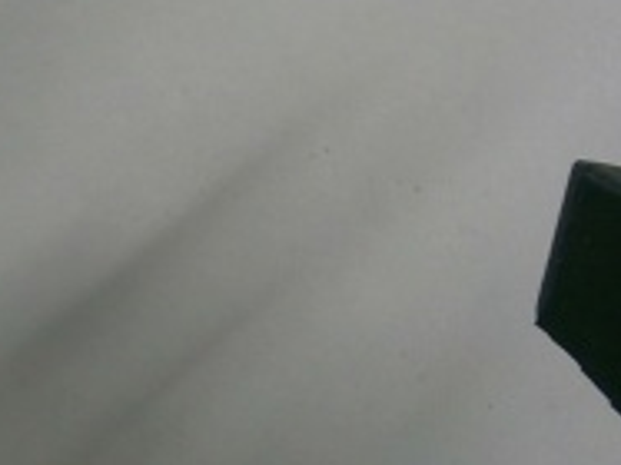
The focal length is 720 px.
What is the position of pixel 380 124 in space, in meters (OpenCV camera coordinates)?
(0.014, -0.023, 0.157)

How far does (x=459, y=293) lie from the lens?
0.16m

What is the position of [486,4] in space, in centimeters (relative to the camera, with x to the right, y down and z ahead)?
(3.6, -4.9, 16.5)

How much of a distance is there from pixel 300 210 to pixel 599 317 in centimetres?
6.9

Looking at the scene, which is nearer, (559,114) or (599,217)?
(599,217)

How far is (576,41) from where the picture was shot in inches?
6.78

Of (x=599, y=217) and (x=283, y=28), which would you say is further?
(x=283, y=28)

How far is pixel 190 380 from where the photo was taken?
0.14 m

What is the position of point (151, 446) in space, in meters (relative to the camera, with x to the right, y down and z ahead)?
(-0.032, 0.043, 0.140)

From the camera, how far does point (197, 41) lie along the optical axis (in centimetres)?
14.3

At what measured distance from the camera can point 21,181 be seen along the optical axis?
131 mm

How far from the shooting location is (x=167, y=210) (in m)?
0.14

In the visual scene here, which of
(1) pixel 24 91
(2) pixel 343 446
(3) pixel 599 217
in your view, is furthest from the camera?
(2) pixel 343 446

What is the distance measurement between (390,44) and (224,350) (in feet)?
0.24

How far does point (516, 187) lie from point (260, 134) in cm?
5.8

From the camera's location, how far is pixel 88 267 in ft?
0.45

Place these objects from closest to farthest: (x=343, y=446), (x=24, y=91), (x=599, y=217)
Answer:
(x=599, y=217) < (x=24, y=91) < (x=343, y=446)

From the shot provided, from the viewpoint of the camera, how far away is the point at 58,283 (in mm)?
134

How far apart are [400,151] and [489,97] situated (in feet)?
0.08

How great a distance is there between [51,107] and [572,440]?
0.13 metres

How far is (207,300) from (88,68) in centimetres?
5.2

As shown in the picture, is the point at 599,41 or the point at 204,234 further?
the point at 599,41

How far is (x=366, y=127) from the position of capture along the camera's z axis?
15.6 centimetres
